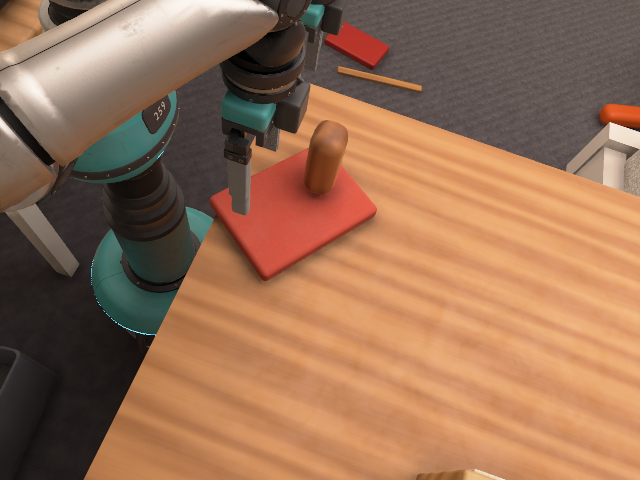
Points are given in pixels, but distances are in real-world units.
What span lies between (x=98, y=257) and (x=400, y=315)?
82.6 cm

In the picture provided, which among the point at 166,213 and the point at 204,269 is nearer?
the point at 204,269

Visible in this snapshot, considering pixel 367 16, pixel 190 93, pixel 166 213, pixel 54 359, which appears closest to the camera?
pixel 166 213

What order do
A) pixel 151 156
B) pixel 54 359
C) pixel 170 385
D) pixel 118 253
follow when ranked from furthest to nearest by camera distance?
1. pixel 54 359
2. pixel 118 253
3. pixel 151 156
4. pixel 170 385

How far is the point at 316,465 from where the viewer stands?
0.627 metres

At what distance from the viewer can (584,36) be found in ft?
8.199

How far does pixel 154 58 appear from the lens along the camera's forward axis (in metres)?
0.284

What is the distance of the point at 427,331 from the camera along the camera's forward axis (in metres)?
0.731

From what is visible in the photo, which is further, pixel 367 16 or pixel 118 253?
pixel 367 16

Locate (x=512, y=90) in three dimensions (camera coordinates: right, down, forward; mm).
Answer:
(884, -686, 2247)

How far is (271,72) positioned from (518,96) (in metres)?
2.150

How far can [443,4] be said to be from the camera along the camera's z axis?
2.459 m

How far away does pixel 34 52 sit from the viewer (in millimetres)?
263

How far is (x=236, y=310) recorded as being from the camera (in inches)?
27.75

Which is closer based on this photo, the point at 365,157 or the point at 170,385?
the point at 170,385

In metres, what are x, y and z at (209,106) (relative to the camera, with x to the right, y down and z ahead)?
(-0.443, -0.536, 1.964)

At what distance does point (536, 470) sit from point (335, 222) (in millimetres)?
444

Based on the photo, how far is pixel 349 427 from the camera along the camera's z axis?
0.654m

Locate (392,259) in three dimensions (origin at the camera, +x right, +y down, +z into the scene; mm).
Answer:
(115, 31, 777)

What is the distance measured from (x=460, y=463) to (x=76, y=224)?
147.0 cm

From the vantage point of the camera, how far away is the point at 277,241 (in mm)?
732

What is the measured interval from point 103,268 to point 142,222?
34.3cm

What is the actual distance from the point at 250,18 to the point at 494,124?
2032 millimetres
